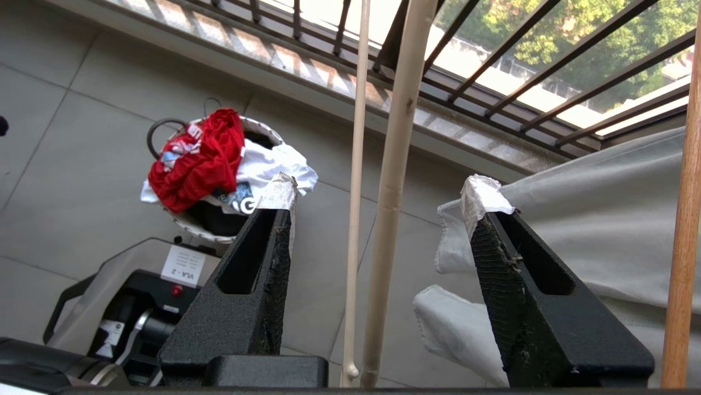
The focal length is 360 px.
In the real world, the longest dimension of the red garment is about 0.26 m.
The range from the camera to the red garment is 0.86 m.
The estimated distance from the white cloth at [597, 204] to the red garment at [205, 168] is 0.79 m.
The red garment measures 0.16 m across.
